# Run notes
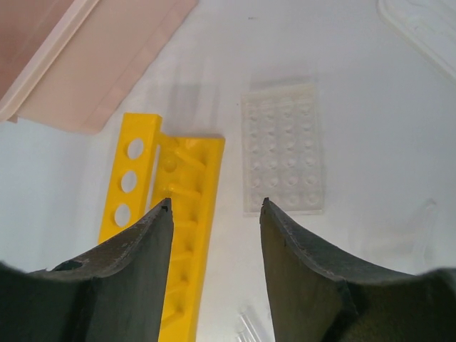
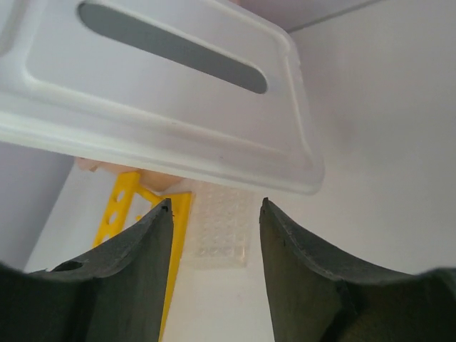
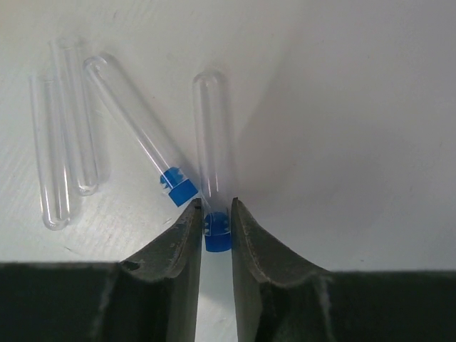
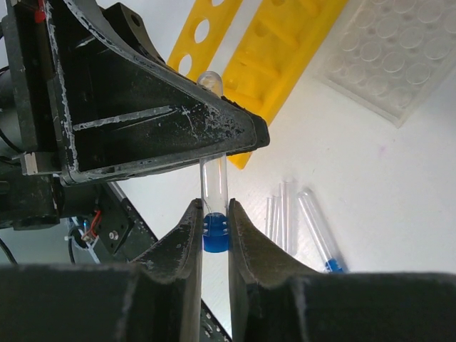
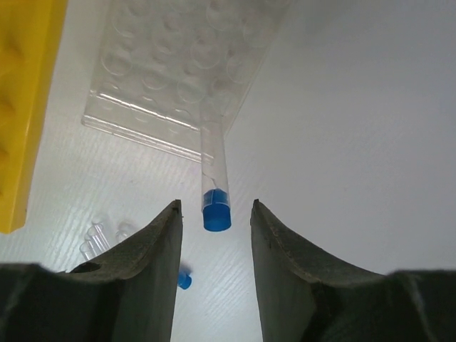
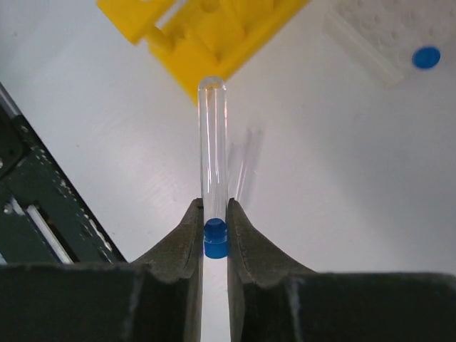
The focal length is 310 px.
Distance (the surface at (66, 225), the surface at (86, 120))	11.3cm
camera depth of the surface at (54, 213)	32.2cm
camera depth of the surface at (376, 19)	25.2cm
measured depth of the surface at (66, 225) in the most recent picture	32.0cm
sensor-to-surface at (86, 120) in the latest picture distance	31.2cm
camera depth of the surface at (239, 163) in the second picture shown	23.1cm
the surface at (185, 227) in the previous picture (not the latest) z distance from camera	24.9cm
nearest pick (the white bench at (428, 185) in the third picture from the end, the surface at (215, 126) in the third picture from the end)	the surface at (215, 126) in the third picture from the end
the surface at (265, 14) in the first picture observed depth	37.5cm
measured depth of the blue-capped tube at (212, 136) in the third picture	15.1cm
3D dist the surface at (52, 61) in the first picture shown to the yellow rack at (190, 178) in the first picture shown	17.7cm
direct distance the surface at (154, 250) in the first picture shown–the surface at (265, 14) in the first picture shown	35.6cm
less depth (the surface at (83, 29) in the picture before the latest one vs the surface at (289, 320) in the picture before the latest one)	the surface at (289, 320) in the picture before the latest one
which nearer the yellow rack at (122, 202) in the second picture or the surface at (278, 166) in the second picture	the surface at (278, 166) in the second picture
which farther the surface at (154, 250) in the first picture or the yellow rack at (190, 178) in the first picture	the yellow rack at (190, 178) in the first picture
